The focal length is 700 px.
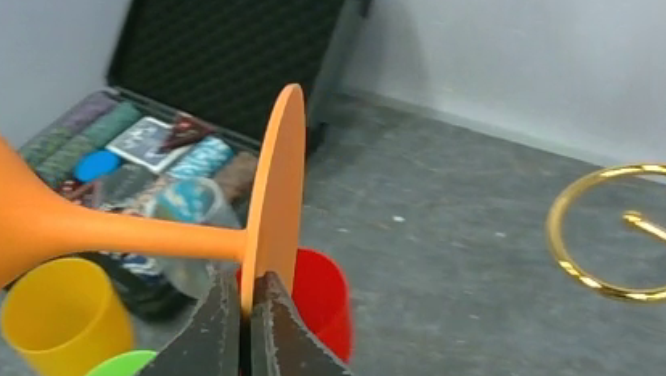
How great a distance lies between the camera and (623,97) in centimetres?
68.5

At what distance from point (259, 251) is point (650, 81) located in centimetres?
61.3

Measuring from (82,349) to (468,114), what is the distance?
506 mm

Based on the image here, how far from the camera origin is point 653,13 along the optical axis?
0.621 metres

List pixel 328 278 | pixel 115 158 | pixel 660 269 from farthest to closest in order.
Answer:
1. pixel 115 158
2. pixel 660 269
3. pixel 328 278

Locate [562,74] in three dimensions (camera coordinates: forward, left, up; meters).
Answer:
(0.708, -0.220, 0.110)

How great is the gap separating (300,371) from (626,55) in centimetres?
64.3

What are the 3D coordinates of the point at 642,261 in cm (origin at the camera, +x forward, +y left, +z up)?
(62.1, -26.0, -6.3)

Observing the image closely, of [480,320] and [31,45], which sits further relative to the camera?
[31,45]

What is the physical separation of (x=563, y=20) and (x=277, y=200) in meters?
0.590

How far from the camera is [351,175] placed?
2.496 ft

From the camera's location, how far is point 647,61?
0.649 meters

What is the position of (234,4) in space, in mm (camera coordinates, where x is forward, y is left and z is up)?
(790, 115, 209)

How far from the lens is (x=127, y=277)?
2.055ft

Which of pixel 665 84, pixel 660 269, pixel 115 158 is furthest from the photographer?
pixel 115 158

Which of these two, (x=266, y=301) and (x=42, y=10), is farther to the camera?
(x=42, y=10)

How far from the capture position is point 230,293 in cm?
12.5

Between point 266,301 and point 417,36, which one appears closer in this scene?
point 266,301

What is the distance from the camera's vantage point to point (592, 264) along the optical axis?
2.060 feet

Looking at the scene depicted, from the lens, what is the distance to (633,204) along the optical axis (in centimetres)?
66.9

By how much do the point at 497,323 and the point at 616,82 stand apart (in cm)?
25.9

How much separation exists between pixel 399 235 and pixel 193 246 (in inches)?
21.30

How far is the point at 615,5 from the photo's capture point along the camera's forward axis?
634mm
